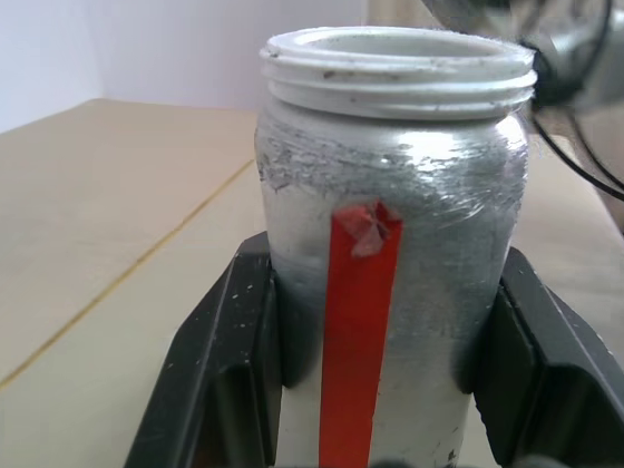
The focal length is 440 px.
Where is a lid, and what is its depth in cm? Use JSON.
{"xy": [381, 72], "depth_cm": 5.5}
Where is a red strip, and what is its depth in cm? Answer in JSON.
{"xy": [366, 234], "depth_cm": 5.9}
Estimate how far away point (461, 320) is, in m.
0.067
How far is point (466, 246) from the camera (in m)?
0.062
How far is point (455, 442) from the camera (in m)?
0.086
